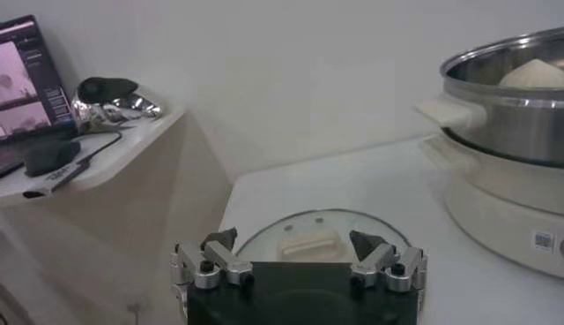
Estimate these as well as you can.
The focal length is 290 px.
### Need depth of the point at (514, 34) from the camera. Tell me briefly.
Seen from the camera, the point at (514, 34) lies at a depth of 60.7 centimetres.

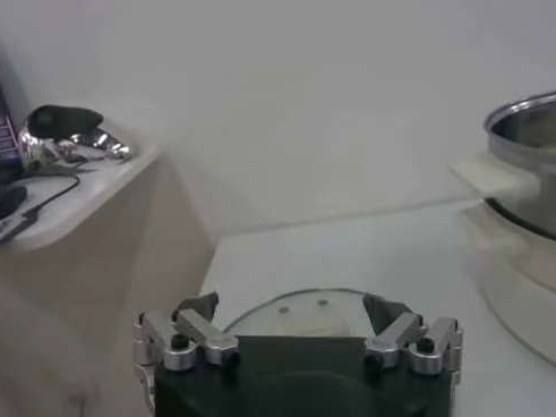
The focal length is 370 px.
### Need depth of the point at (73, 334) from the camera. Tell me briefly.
Seen from the camera, the point at (73, 334) lies at a depth of 88.6 centimetres.

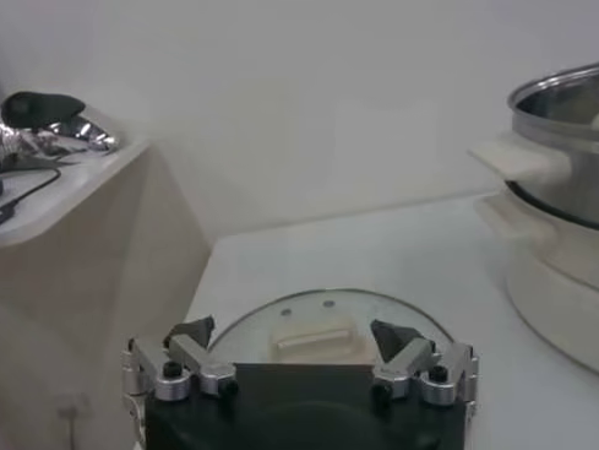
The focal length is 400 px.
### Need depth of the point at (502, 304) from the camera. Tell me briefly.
Seen from the camera, the point at (502, 304) lies at a depth of 45.9 centimetres.

